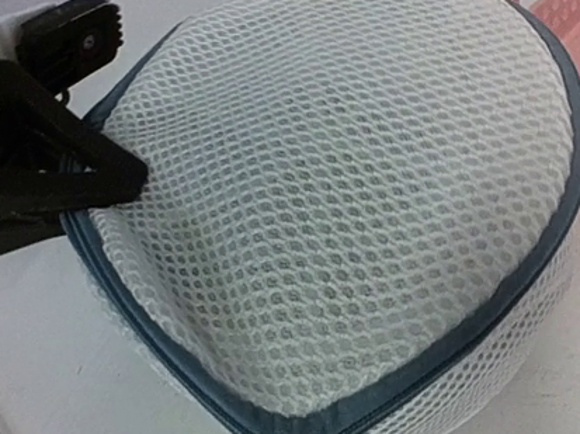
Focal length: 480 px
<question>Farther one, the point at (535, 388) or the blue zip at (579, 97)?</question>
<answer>The more distant is the point at (535, 388).</answer>
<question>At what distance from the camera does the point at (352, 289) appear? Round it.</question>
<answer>Somewhere near 11 cm.</answer>
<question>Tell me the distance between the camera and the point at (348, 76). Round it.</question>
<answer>That's 14 cm.</answer>
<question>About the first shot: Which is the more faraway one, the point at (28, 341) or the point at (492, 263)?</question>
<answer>The point at (28, 341) is farther.</answer>
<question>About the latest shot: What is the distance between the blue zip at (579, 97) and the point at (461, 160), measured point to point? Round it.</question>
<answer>I get 5 cm.</answer>
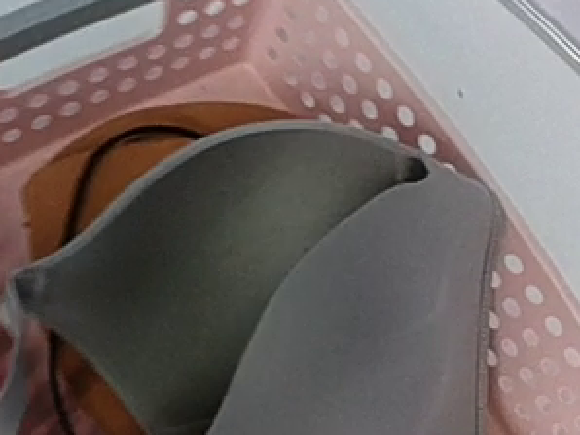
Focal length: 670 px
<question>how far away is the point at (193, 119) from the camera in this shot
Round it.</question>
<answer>Roughly 27 cm from the viewpoint.</answer>
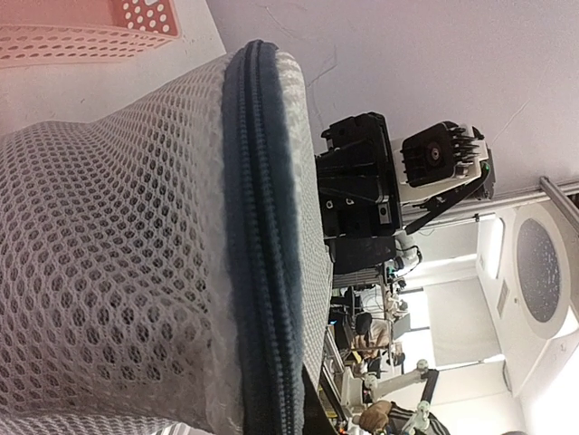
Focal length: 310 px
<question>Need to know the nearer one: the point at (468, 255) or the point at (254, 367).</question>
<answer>The point at (254, 367) is nearer.</answer>
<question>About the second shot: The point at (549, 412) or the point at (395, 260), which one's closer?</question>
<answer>That would be the point at (395, 260).</answer>
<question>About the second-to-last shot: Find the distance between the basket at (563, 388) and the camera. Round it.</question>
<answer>26 cm.</answer>
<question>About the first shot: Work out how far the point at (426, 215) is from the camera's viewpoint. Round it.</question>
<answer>Roughly 11 cm.</answer>
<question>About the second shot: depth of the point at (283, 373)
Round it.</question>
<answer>Approximately 20 cm.</answer>
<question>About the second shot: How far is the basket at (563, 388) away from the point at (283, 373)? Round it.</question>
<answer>~13 cm</answer>
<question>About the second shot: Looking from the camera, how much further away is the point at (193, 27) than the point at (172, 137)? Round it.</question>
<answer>I'd say 4 cm.</answer>
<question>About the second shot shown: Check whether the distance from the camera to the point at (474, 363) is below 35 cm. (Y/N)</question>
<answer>Y</answer>
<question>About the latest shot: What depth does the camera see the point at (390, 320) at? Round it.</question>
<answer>Around 288 cm.</answer>
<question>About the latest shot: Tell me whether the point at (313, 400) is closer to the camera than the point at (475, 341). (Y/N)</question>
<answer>Y</answer>
